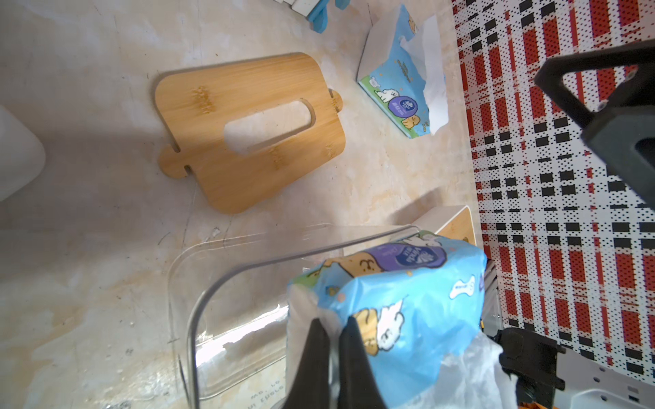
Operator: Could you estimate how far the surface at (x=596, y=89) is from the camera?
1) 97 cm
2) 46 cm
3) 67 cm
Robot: 2
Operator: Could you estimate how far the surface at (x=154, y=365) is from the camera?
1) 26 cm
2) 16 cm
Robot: 2
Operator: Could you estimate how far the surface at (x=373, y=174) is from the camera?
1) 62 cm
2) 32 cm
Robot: 2
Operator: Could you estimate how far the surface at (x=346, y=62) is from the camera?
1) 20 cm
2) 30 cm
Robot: 2
